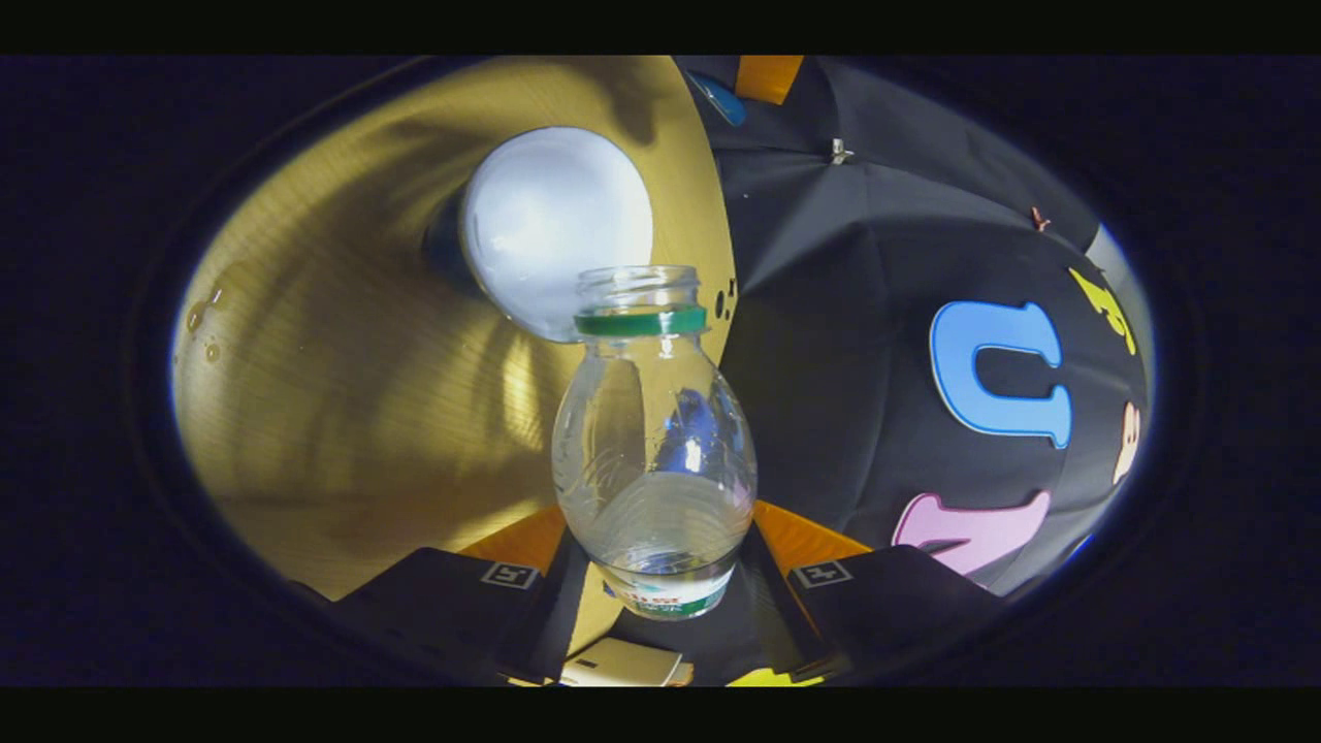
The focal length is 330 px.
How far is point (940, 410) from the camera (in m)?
0.363
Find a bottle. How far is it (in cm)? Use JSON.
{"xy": [653, 460], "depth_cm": 8.8}
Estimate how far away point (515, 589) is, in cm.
6.2
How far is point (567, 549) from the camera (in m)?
0.093
